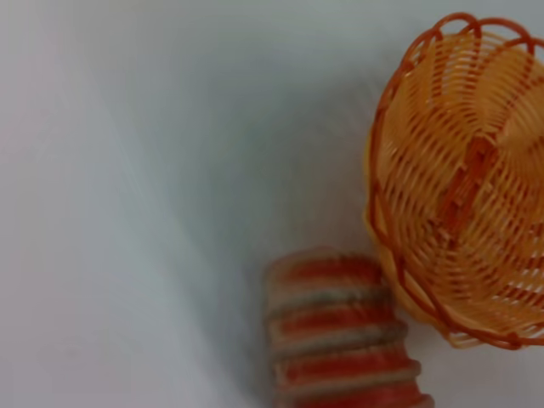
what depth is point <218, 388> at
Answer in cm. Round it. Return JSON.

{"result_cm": 21}

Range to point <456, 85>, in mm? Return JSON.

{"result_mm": 276}

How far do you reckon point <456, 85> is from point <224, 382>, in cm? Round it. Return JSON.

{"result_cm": 19}

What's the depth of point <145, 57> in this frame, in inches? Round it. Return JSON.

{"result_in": 10}

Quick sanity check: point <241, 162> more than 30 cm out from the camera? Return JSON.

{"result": false}

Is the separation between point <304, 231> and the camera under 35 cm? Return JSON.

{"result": true}

